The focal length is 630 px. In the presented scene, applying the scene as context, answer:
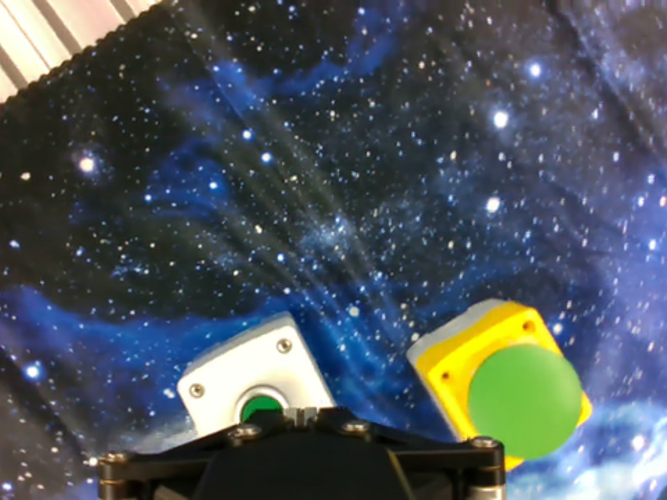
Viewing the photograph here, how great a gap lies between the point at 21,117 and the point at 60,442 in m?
0.207

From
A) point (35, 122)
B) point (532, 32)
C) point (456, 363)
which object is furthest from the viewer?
point (532, 32)

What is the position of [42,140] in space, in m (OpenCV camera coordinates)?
(-0.182, -0.068, 0.388)

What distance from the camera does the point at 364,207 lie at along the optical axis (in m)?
0.410

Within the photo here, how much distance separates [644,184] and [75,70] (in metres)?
0.374

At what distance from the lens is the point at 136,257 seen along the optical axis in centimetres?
39.6

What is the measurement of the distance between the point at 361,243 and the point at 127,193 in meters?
0.154

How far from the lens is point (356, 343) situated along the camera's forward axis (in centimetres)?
41.0

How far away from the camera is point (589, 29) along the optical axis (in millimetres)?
420

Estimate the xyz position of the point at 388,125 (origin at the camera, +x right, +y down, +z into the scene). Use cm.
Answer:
(3.5, -8.1, 41.0)

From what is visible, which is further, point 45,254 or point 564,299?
point 564,299

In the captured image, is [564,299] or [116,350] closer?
[116,350]

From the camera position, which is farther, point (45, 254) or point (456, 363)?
point (45, 254)

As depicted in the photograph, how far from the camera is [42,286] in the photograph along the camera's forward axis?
0.391 meters

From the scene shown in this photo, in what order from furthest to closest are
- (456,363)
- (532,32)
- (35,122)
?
1. (532,32)
2. (35,122)
3. (456,363)

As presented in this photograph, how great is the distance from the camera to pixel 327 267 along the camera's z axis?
408mm

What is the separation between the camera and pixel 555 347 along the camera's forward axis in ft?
1.173

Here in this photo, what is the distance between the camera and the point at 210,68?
0.396 meters

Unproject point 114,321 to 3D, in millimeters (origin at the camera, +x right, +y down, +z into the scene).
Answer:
(-140, 46, 396)

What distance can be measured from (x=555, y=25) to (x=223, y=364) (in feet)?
0.992

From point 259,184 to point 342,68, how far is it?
0.300ft

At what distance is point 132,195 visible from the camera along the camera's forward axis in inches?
15.52

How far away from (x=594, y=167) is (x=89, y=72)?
0.330m
